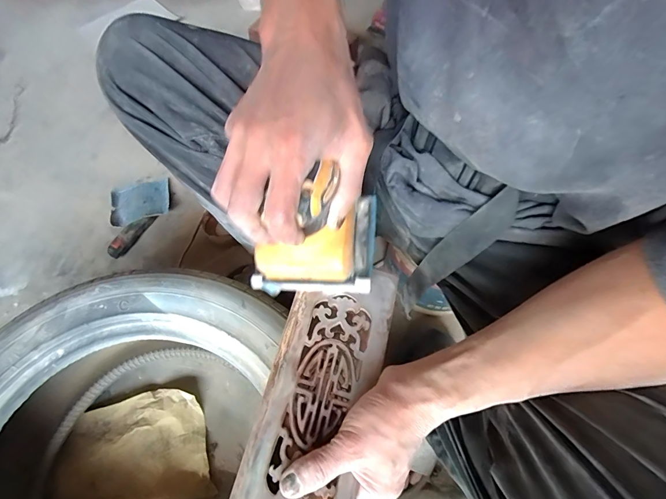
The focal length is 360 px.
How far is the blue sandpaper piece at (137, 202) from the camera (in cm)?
82.3
